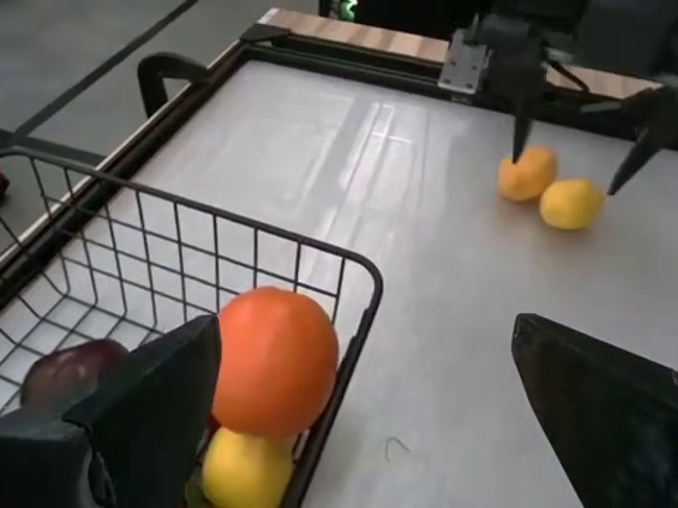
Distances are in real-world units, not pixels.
The estimated distance from point x=619, y=234 to point x=47, y=270 is 54.6 centimetres.
A straight line from point x=431, y=469 to point x=60, y=297 would be 32.1 centimetres long.
Of the two, point x=47, y=270 and point x=0, y=57, the farther is point x=0, y=57.
